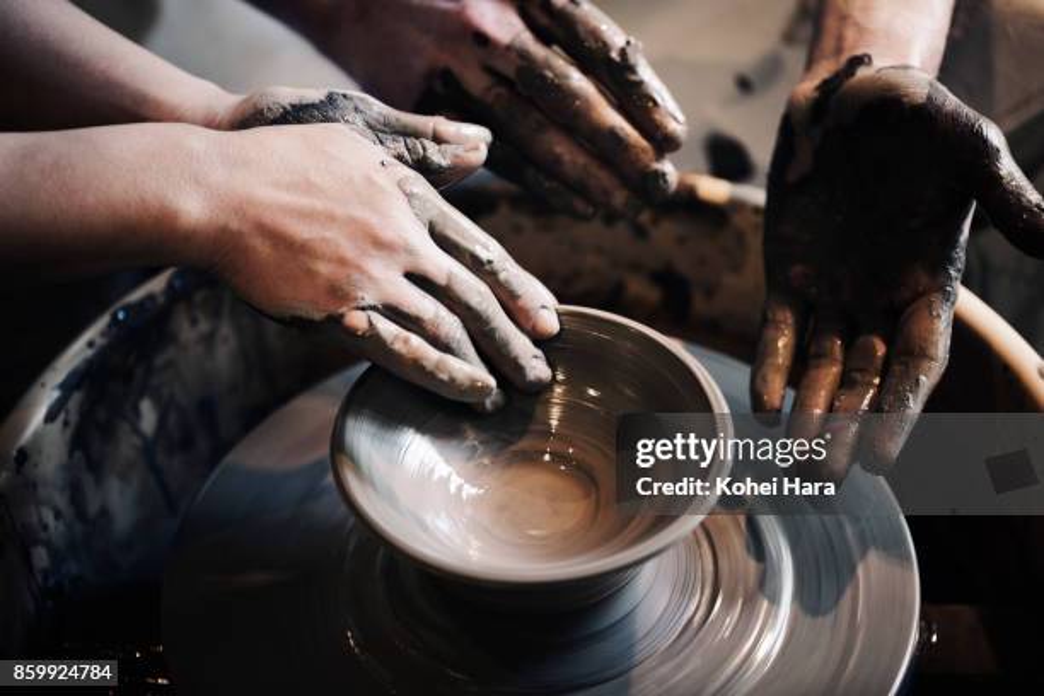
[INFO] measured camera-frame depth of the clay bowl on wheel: 66.1 cm
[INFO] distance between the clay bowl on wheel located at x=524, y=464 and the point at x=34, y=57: 33.5 cm
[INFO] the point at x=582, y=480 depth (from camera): 65.3 cm
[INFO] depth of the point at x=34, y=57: 72.5 cm
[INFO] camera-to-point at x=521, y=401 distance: 65.5 cm
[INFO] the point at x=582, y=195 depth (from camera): 73.5 cm
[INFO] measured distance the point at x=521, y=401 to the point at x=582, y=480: 4.7 cm
